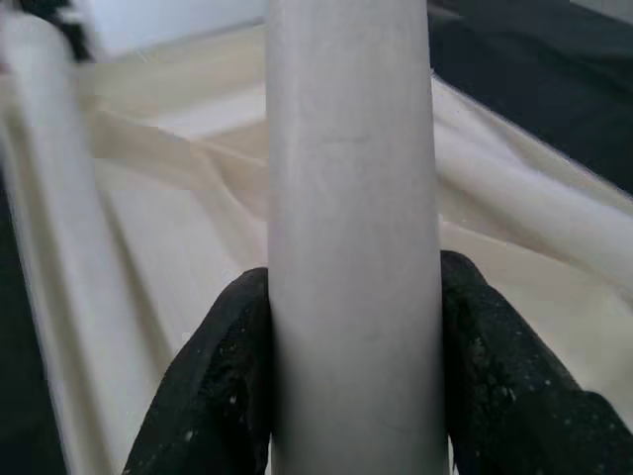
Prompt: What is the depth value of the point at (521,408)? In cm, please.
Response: 5.4cm.

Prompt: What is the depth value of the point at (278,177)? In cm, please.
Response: 7.3cm.

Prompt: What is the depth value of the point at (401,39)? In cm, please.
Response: 7.1cm.

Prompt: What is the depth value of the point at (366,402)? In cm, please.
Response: 6.5cm.

